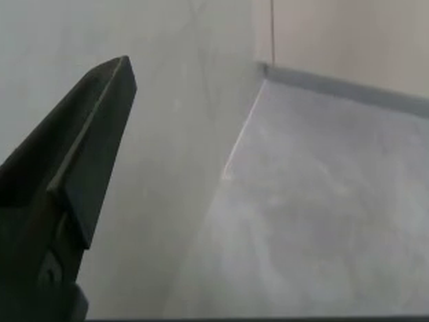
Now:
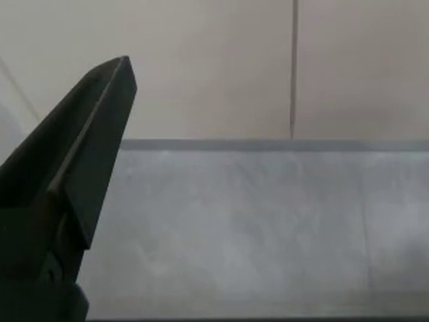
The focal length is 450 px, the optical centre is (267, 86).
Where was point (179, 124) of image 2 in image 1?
[390, 68]
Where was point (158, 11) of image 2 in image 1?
out of view
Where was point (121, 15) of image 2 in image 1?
out of view
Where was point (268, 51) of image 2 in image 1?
out of view
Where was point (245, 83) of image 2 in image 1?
out of view
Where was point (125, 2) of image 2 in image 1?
out of view
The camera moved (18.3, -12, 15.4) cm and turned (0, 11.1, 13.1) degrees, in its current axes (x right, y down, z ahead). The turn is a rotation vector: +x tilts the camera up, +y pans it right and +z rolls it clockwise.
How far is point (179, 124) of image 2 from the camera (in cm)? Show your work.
Same point in image 1: (390, 68)
Lens distortion: small
Corrected for the turn = (390, 68) rotated by (0, -11.1, -13.1) degrees = (294, 52)
Parallax in x = 294 - 179 = 115 px
Pixels from centre = 294 - 267 = 27 px
Depth = (focal length · move right - pixels from centre · move ahead) / parallax = (450 · 18.3 - 27 · 15.4) / 115 = (8235 - 415.8) / 115 = 7819.2 / 115 = 68.0 cm
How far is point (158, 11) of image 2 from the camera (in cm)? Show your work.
Same point in image 1: out of view, so can't triangulate
Estimated depth ≈ 51.0 cm
